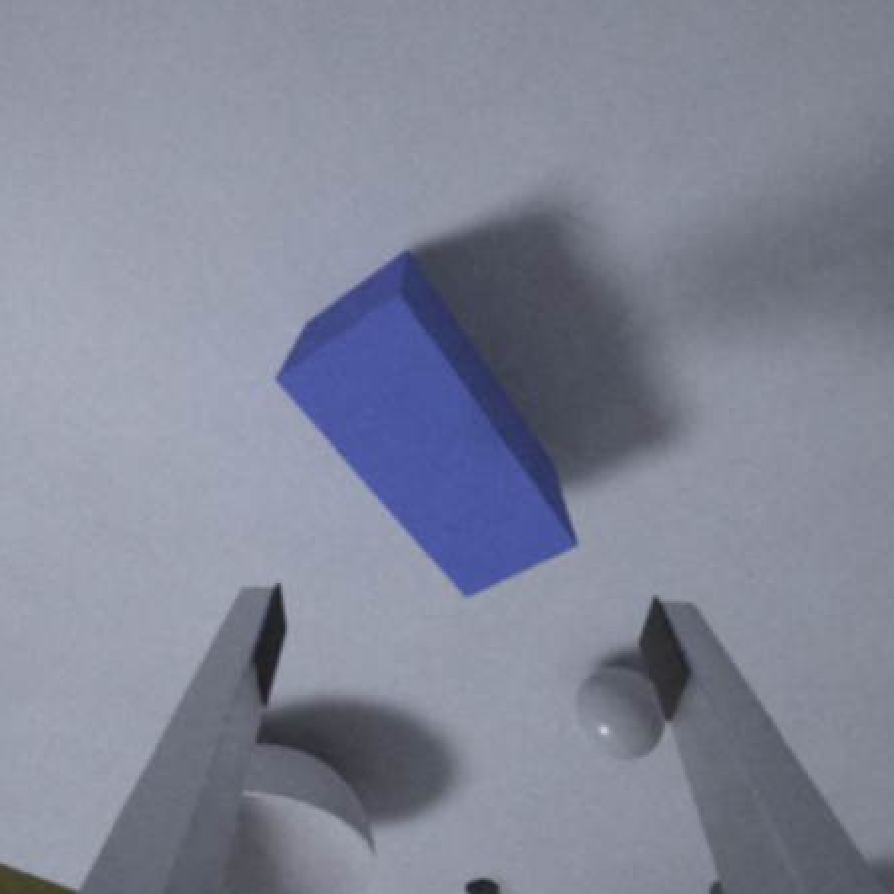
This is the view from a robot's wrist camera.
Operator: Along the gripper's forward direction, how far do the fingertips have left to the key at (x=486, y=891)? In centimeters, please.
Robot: Around 9.3 cm.
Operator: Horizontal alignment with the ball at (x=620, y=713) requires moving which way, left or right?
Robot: Right.
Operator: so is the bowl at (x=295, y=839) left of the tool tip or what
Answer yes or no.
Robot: Yes.
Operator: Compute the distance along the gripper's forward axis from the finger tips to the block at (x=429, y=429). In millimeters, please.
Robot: Around 56 mm.
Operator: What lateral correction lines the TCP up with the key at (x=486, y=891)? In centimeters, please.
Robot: Right by 3.7 cm.
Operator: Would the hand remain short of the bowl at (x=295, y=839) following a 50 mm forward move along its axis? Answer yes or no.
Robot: Yes.
